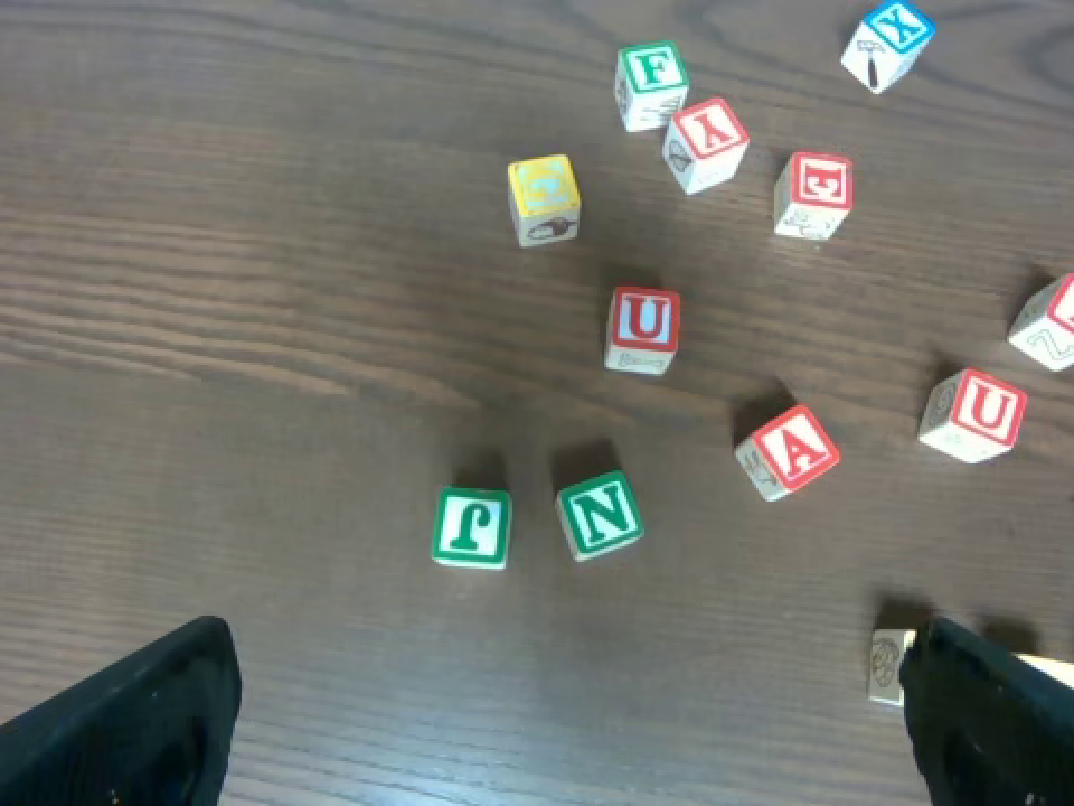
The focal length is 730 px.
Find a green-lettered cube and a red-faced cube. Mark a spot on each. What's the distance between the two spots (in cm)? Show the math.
Green-lettered cube: pixel (473, 516), depth ~ 30.2 cm
Red-faced cube: pixel (786, 455), depth ~ 31.5 cm
Difference across the image ~ 13.6 cm
Depth difference = 31.5 - 30.2 = 1.3 cm
Distance = sqrt(difference across the image**2 + depth difference**2) = sqrt(13.6**2 + 1.3**2) = 13.7 cm
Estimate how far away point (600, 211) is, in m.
0.381
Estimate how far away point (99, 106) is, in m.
0.387
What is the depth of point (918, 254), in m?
0.383
